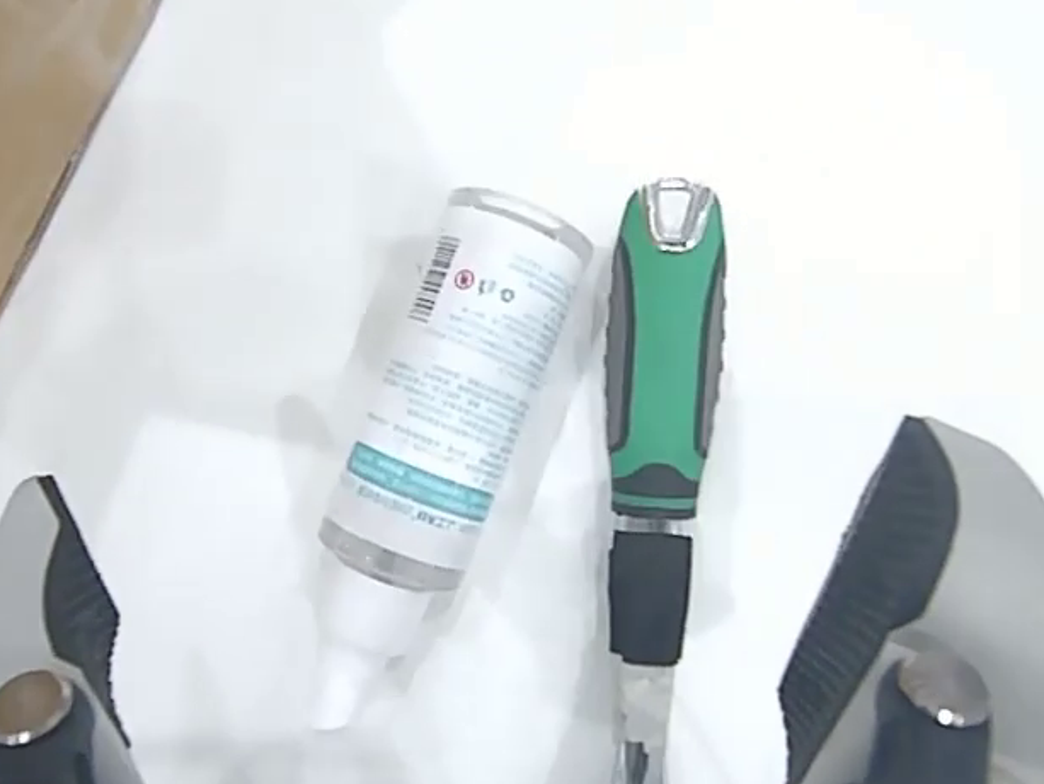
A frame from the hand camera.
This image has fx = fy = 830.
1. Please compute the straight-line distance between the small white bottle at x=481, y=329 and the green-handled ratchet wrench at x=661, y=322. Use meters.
0.044
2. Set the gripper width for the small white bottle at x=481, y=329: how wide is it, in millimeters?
37
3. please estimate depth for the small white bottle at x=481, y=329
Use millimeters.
195
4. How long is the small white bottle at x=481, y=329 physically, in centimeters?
13.9
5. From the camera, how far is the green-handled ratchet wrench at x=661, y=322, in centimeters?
19.9
